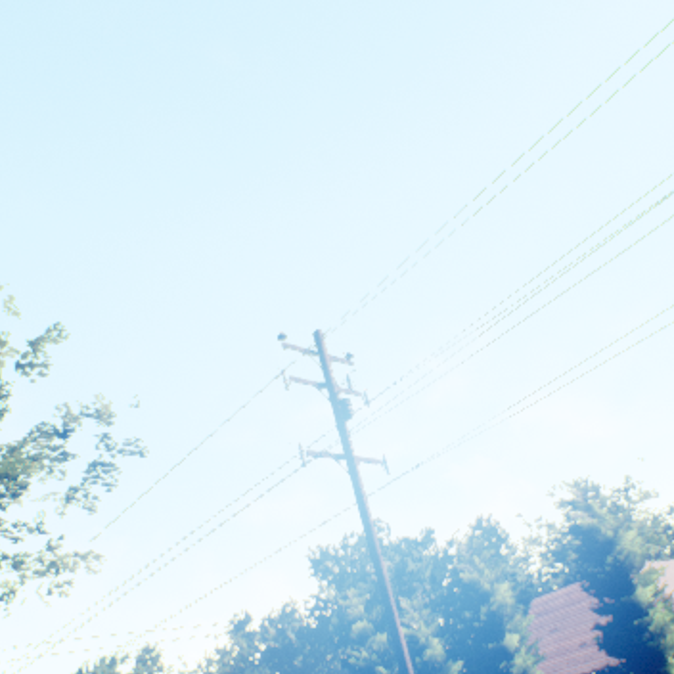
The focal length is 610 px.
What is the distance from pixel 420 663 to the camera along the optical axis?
89.7 feet

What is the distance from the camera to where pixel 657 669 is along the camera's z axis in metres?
20.3

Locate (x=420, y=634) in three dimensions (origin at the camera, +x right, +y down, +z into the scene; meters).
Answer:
(4.20, 15.01, 28.32)

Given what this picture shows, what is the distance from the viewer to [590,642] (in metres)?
25.8

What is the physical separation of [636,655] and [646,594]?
113 inches

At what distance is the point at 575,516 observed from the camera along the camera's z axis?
80.8 ft

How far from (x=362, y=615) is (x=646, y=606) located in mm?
15807

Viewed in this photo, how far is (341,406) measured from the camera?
41.4ft

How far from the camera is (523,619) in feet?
84.7

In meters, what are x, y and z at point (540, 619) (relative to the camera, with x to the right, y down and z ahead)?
(11.04, 15.36, 30.13)

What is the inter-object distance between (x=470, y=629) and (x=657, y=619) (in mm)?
8237

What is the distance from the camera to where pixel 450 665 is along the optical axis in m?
27.7

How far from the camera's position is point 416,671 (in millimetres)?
27054

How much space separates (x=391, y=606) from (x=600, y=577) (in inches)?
596

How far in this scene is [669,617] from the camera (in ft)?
68.3

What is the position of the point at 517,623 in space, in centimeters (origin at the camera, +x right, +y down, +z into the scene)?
(838, 1331, 2582)

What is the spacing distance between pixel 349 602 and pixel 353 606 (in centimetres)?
36
